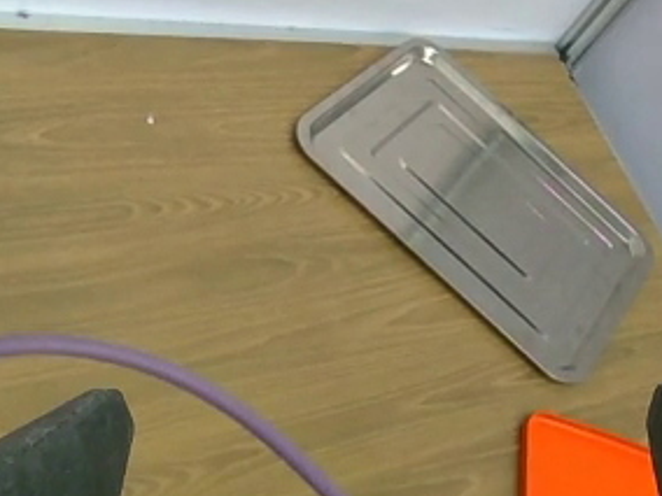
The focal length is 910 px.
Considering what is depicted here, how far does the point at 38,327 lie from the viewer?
62.1 centimetres

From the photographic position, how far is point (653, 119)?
104.6cm

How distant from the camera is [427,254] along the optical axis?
807mm

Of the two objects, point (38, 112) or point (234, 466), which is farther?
point (38, 112)

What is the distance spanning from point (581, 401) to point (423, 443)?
0.595 feet

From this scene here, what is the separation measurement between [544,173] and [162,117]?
1.320ft

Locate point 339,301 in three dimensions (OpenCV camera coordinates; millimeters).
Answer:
(7, 44, 740)

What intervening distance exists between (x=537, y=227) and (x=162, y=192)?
0.38m

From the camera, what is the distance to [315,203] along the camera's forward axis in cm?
78.7

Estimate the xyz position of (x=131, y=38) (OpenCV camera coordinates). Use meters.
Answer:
(-0.170, -0.179, 0.805)

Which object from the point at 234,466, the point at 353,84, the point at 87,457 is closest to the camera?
the point at 87,457

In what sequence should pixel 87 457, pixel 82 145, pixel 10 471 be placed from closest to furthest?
1. pixel 10 471
2. pixel 87 457
3. pixel 82 145

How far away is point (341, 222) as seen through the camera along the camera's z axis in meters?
0.79

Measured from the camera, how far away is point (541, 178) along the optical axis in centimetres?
93.9

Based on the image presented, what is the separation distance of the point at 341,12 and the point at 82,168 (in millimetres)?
348

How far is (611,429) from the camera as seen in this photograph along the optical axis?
2.596 ft

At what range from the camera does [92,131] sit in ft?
2.40

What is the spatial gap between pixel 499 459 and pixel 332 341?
166 mm

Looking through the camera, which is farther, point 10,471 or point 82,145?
point 82,145

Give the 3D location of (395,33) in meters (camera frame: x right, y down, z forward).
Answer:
(0.069, -0.227, 0.980)

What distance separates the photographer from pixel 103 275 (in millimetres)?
663

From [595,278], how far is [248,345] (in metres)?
0.39
